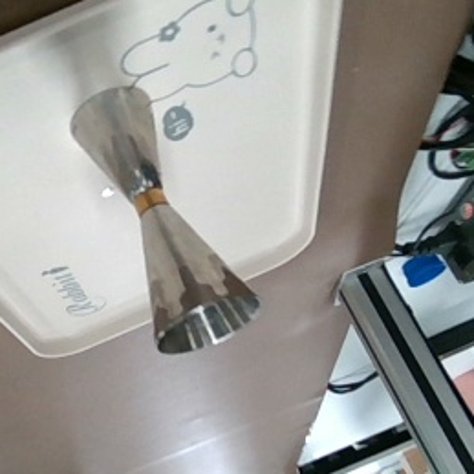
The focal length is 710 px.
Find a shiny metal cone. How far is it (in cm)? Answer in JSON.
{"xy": [202, 304], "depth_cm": 27.5}
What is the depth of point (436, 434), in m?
0.582
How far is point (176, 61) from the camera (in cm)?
31.7
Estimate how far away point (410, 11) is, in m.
0.349
